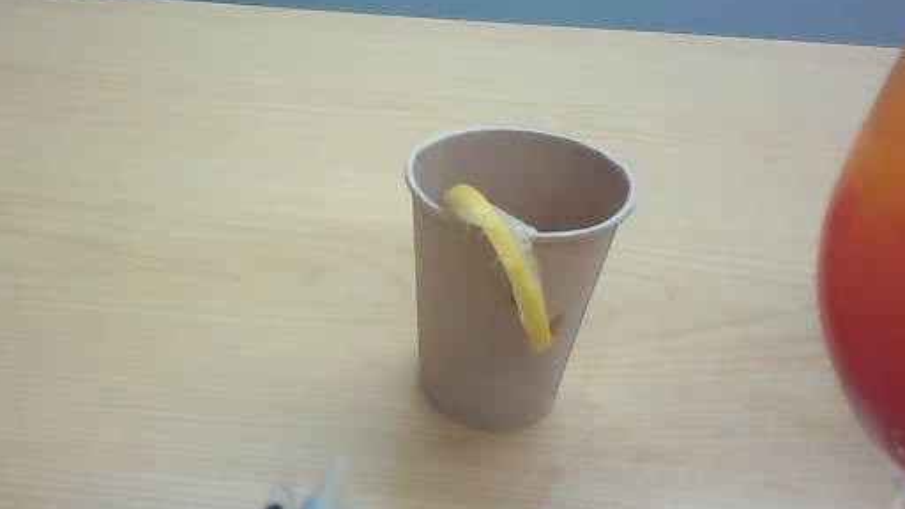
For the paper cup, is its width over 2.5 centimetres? yes
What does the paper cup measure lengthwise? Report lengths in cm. End to end, the paper cup spans about 10.9 centimetres.
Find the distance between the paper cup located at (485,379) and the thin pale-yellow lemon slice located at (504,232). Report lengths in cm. As the crow flies, the paper cup located at (485,379) to the thin pale-yellow lemon slice located at (504,232) is 8.0 centimetres.
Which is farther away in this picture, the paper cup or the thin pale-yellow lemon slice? Between the thin pale-yellow lemon slice and the paper cup, the one that lies farther from the camera is the paper cup.
